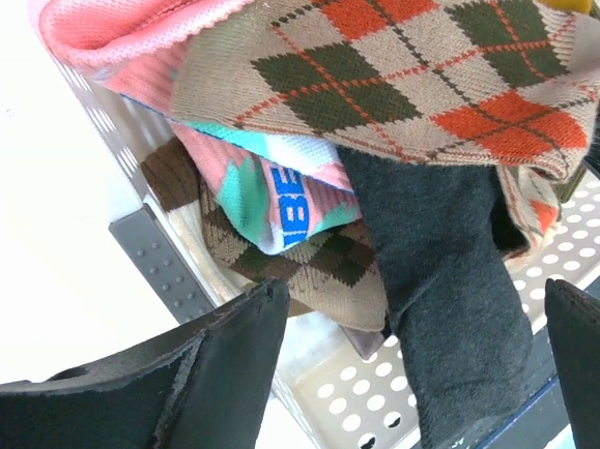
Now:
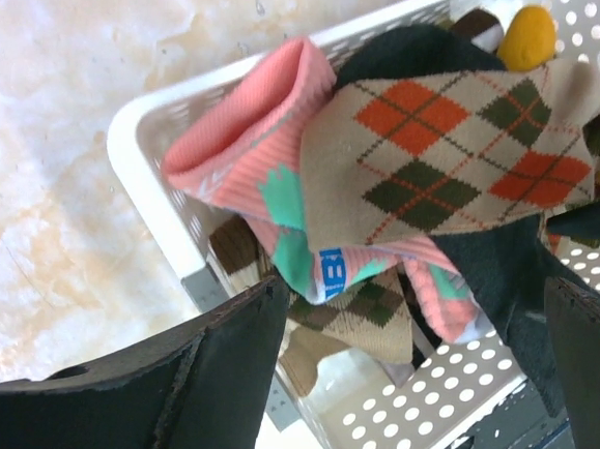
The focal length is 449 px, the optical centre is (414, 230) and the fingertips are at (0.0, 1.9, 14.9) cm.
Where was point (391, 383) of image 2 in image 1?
[358, 354]
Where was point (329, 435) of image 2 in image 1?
[304, 410]
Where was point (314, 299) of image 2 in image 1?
[269, 248]
